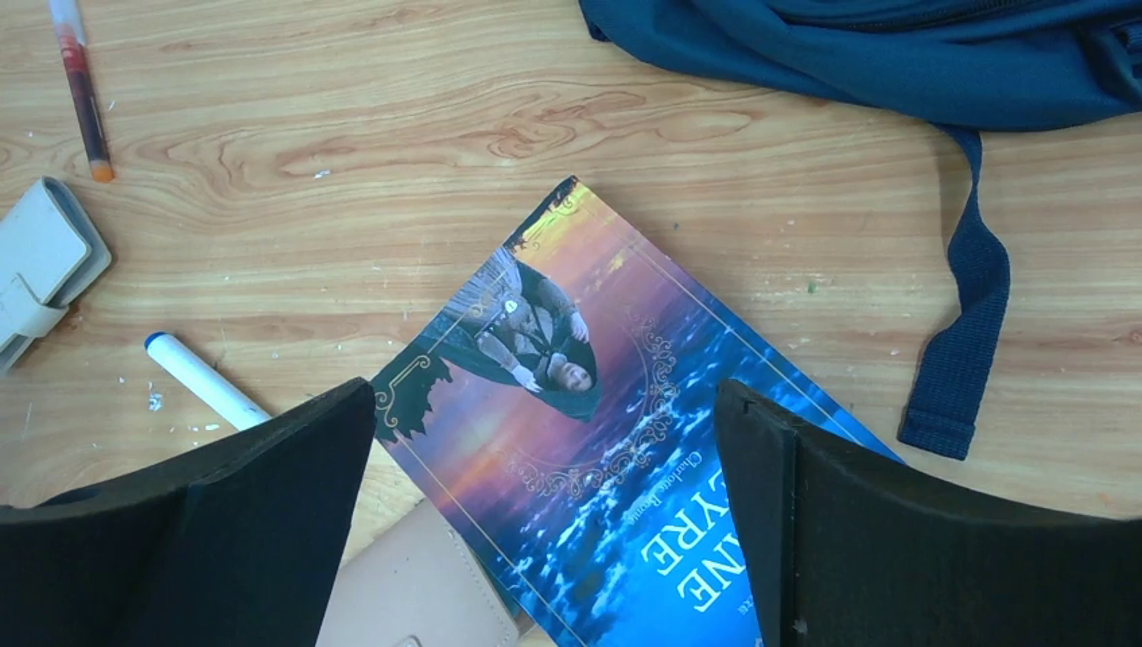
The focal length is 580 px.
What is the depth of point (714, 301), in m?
0.241
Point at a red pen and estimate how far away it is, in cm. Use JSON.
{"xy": [97, 154], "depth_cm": 35.1}
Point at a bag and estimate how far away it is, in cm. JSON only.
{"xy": [977, 66], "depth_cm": 21.4}
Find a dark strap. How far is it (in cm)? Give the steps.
Location: (937, 427)
Endpoints: (942, 454), (981, 152)
Span in pixels = √((981 − 942)² + (454 − 152)²) = 305 px
True span ≈ 12.5 cm
Distance = focal length × true span / span in pixels = 580 × 12.5 / 305 = 23.8 cm
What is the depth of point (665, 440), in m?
0.236
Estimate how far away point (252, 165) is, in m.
0.332
